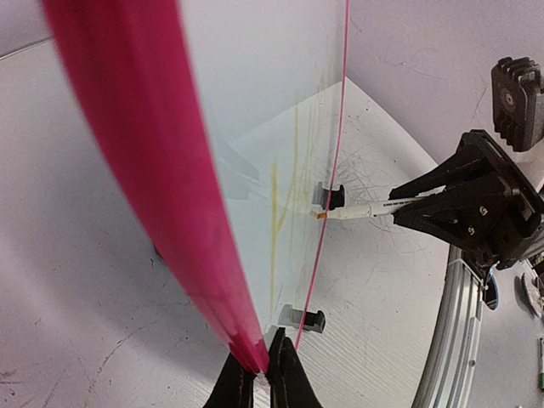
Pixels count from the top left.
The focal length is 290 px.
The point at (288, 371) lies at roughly 6.9 cm from the camera.
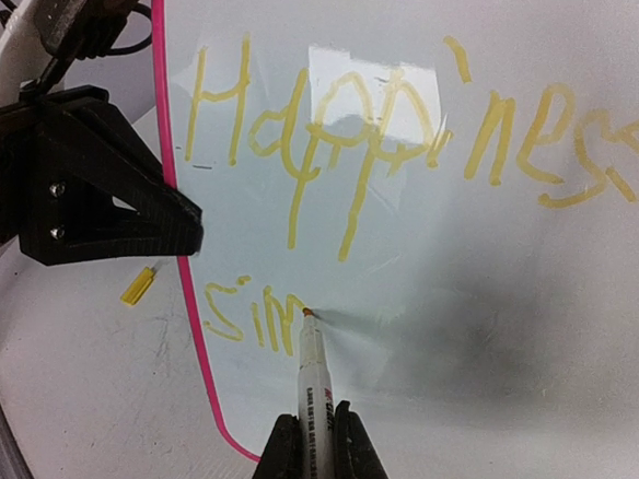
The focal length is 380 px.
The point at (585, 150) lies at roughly 8.8 cm from the camera.
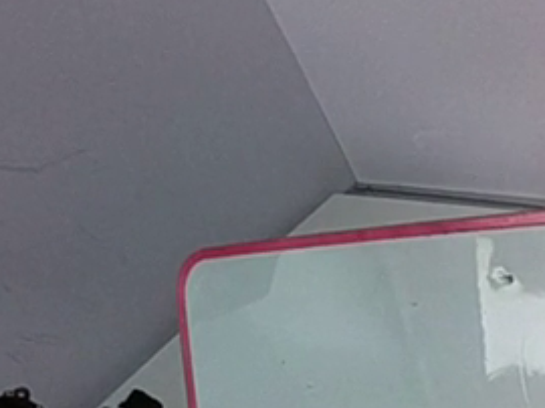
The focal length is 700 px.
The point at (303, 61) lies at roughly 95.1 cm from the camera.
